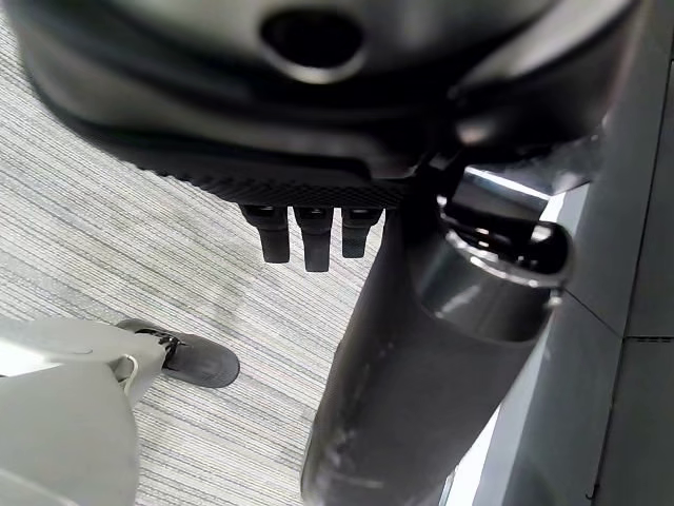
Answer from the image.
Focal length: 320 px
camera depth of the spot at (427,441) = 71mm.
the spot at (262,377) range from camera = 546mm.
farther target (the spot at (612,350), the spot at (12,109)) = The spot at (612,350).
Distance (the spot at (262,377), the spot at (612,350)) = 722mm.
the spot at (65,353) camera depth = 214mm.
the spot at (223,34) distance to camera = 42mm.
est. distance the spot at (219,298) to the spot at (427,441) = 517mm.
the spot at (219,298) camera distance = 530mm.
